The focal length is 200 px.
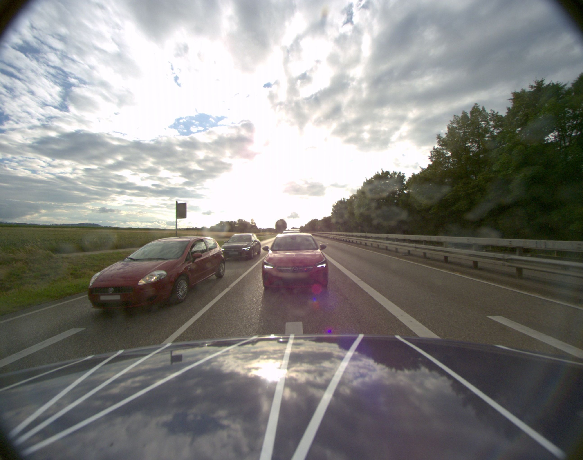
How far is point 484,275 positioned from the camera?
6.39m

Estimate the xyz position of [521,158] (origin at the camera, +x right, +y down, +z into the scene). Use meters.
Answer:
(14.94, -4.82, 13.36)

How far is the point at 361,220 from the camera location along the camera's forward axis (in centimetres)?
4644

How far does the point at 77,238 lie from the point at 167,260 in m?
18.2

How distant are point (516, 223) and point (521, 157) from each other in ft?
18.2

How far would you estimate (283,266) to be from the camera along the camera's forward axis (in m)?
4.90

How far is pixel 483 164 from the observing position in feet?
59.6

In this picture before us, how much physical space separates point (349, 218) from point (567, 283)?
2233 inches

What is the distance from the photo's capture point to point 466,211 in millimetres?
20745

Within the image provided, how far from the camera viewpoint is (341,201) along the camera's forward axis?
71.8 m

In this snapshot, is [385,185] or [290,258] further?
[385,185]

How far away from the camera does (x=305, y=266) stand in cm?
489

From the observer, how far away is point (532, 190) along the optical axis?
13.9 meters

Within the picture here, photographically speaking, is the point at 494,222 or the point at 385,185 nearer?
the point at 494,222

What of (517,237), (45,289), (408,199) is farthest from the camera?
(408,199)

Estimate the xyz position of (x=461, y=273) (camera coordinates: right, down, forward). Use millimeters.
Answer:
(5551, 1372, 6738)

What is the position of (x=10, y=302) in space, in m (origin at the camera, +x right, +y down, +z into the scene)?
(-7.78, 1.94, 5.66)

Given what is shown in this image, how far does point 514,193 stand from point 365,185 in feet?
98.4

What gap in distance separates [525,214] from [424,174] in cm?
956

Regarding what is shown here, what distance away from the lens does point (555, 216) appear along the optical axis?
517 inches

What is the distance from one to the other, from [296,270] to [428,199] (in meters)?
24.1

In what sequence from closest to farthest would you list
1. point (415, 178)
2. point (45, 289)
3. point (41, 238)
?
point (45, 289)
point (41, 238)
point (415, 178)

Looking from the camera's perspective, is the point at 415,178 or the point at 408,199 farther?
the point at 408,199
